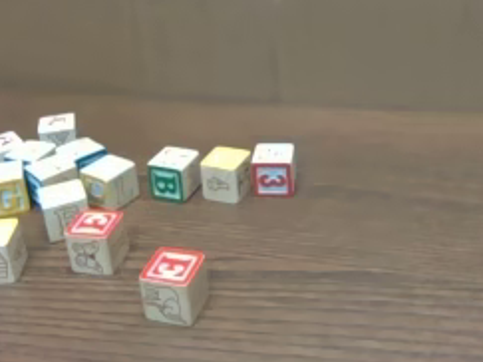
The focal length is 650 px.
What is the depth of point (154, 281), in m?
0.36
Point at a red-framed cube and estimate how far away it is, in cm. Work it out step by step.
Pixel: (173, 285)
Edges: (173, 247), (173, 325)
Size in the image = 325 - 247 = 78 px
Real size ≈ 4.4 cm
Distance from the camera = focal length * real size / size in the image = 650 * 4.4 / 78 = 36.7 cm
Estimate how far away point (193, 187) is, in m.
0.50
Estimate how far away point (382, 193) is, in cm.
49.0
